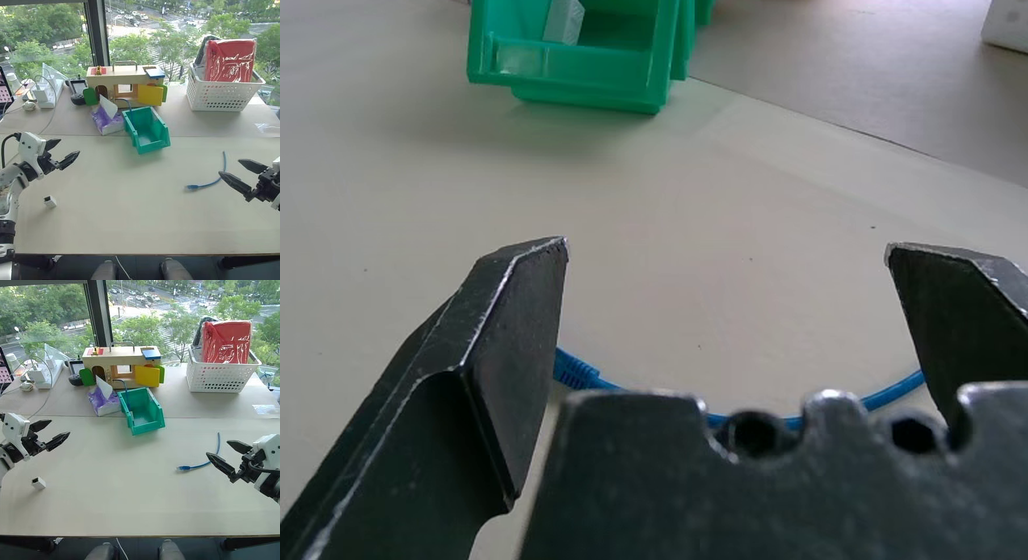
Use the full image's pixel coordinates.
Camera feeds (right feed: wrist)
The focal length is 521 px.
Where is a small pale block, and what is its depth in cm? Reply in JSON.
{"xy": [563, 18], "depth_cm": 35.7}
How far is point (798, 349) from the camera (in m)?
0.206
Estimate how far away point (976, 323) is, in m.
0.073
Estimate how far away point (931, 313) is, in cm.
8.7
